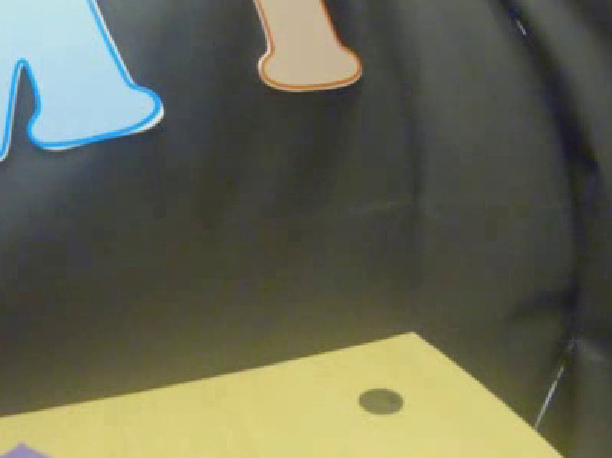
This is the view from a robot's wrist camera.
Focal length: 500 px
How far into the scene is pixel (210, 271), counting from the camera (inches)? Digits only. 23.1
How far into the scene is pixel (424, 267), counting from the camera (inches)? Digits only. 28.2
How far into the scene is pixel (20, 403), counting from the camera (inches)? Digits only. 20.1
